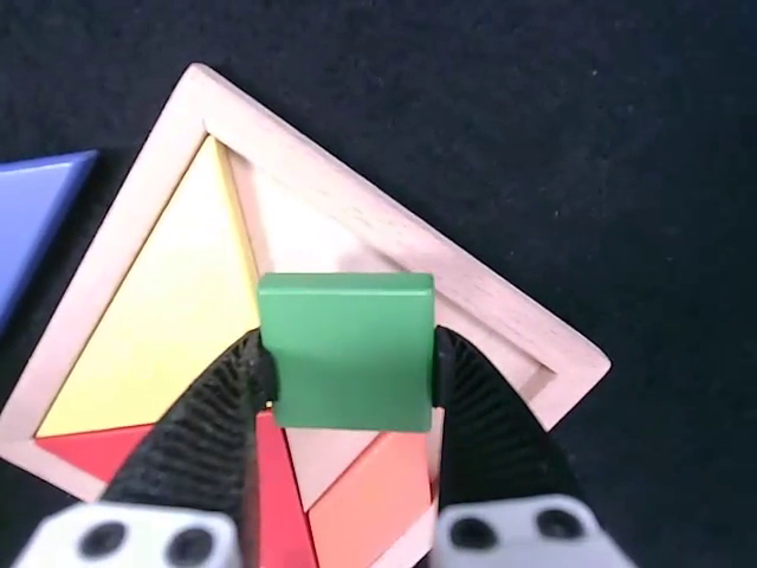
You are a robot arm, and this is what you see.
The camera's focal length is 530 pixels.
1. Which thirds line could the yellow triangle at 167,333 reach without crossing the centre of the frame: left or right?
left
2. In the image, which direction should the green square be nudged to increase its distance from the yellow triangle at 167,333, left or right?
right
